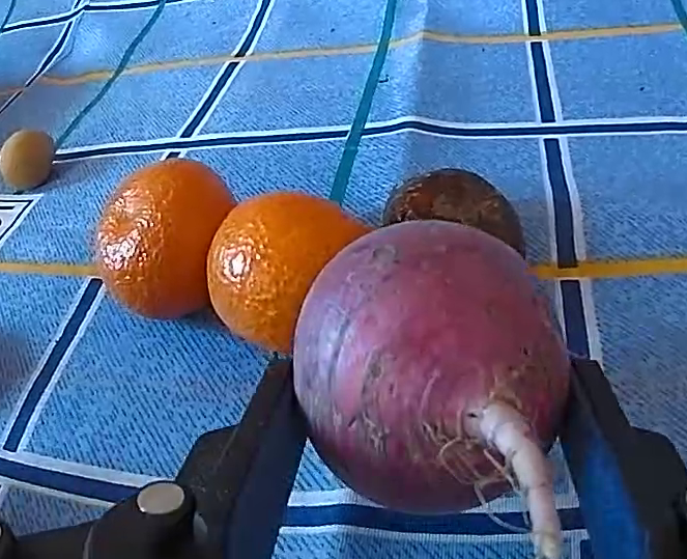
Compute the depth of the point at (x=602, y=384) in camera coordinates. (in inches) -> 3.9
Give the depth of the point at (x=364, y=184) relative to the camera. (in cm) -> 22.4
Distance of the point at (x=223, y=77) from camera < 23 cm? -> no
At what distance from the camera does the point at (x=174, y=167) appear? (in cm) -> 17.9
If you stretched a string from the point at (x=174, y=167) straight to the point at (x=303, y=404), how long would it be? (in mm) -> 100
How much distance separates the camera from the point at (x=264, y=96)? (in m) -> 0.283
